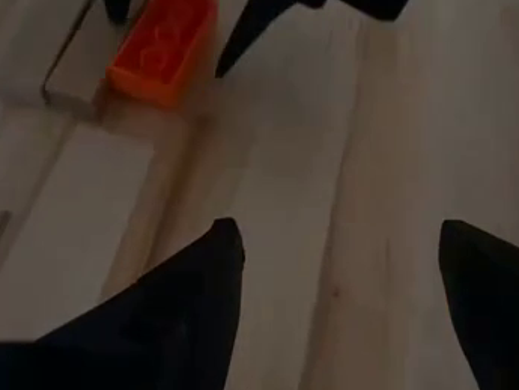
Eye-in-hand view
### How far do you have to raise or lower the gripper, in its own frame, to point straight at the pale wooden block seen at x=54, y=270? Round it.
6 centimeters down

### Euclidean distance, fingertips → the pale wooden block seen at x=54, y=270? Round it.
16 centimeters

